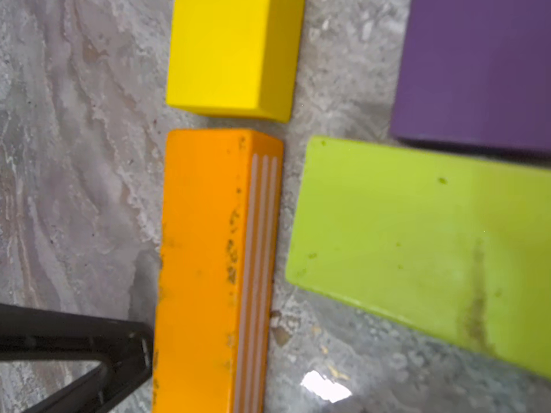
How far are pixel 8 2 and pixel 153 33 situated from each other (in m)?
0.095

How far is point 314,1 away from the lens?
97 mm

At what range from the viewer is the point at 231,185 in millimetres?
92

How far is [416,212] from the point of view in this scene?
0.068 m

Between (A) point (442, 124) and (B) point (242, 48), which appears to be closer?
(A) point (442, 124)

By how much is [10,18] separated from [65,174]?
73 millimetres

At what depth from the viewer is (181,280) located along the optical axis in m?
0.101

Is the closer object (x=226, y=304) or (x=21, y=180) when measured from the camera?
(x=226, y=304)

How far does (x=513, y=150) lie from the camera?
60mm

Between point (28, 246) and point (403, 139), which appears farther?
point (28, 246)

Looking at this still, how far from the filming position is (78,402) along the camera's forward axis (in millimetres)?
111

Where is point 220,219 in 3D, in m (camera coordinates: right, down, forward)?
(-0.013, 0.003, 0.095)

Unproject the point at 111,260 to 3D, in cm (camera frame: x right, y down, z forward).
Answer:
(-5.7, 1.8, 14.2)

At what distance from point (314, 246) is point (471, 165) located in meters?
0.032

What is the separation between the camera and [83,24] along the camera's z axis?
151mm

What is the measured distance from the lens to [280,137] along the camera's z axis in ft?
0.335

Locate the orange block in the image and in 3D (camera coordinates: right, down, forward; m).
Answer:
[206,307], at (-0.017, 0.024, 0.097)

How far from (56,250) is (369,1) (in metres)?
0.142
